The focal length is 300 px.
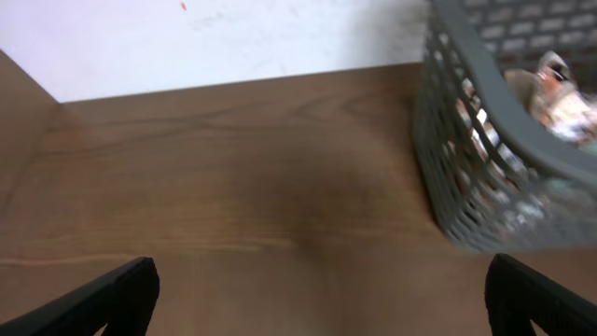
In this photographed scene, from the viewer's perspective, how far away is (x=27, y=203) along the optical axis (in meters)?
0.520

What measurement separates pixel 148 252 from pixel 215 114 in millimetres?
275

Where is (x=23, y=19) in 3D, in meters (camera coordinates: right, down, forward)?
(-0.459, -0.247, 0.498)

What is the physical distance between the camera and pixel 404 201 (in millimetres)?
452

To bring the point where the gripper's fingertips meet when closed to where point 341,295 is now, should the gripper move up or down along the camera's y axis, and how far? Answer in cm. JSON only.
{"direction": "down", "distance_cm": 13.1}

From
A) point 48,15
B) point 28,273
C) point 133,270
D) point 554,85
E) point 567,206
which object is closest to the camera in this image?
point 133,270

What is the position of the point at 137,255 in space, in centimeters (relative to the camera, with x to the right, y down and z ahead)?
(-24.3, 13.0, 44.9)

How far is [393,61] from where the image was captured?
60.1 centimetres

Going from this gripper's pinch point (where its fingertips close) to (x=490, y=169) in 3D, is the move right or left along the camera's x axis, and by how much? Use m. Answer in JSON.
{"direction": "right", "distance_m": 0.152}

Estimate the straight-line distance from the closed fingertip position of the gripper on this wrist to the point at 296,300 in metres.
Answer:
0.329

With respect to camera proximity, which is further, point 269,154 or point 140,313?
point 269,154

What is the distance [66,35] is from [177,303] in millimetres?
496

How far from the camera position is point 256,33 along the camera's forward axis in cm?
53.8

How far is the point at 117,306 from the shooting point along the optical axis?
76 millimetres

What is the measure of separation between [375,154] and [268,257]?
23.7 centimetres

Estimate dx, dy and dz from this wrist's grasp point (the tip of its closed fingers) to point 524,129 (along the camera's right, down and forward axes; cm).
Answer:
(13.0, -5.6, 7.7)

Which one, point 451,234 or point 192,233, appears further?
point 192,233

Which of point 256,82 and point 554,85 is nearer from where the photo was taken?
point 554,85

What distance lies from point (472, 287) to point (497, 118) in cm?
28.9

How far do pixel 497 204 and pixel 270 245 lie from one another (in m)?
0.290

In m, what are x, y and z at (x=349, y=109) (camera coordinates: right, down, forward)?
(0.090, -0.108, 0.560)

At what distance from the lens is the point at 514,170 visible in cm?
21.3

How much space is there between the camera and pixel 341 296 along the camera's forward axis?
0.391m

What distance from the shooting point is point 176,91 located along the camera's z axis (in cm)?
63.3

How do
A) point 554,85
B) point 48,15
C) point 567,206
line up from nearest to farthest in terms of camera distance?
point 567,206 < point 554,85 < point 48,15

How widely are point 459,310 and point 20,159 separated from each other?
2.537 feet

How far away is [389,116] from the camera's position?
0.542 metres
